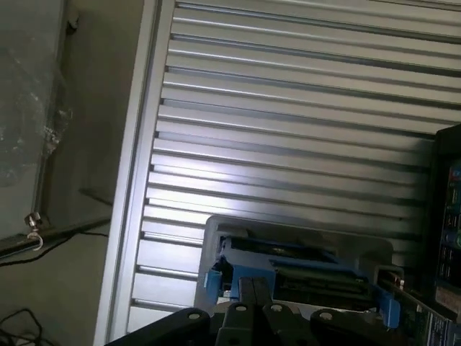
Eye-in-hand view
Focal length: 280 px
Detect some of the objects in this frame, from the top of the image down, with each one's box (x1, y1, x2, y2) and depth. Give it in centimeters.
- clear plastic bag: [0, 32, 73, 187], 102.9 cm
- green circuit board: [399, 300, 431, 346], 25.0 cm

